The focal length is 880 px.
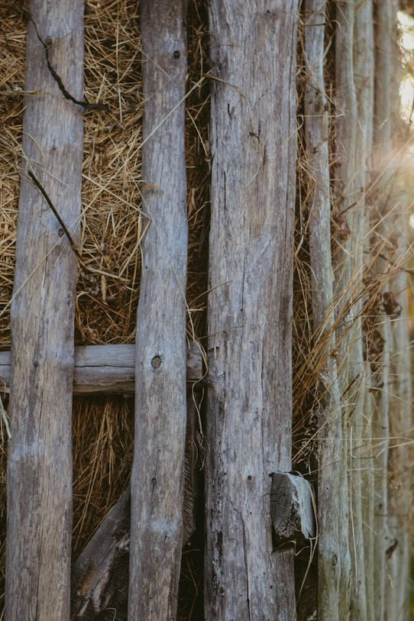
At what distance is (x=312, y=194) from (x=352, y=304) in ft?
1.20

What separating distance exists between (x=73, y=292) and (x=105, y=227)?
0.23 m

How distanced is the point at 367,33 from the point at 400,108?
16.4 inches

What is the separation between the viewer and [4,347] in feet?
8.64

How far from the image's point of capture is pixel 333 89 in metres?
2.97

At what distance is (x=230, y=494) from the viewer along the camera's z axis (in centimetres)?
255

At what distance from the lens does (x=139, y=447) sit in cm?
255

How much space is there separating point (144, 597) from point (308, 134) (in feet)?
4.87

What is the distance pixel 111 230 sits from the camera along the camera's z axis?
8.70 feet

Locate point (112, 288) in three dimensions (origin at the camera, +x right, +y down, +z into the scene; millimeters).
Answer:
(-288, -68, 2661)

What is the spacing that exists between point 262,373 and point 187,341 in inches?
9.5

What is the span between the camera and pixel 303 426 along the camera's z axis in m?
2.69

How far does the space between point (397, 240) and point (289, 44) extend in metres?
0.92

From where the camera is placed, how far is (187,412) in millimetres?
2603

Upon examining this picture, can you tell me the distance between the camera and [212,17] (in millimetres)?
2700

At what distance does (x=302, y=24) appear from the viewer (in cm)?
283

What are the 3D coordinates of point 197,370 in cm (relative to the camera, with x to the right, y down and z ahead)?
(-3, 18, 262)

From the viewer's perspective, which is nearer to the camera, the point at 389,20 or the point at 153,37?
the point at 153,37

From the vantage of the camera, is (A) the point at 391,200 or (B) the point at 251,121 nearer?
(B) the point at 251,121

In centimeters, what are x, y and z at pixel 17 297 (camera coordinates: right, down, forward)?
(-56, -4, 259)

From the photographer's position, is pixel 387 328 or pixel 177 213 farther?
pixel 387 328
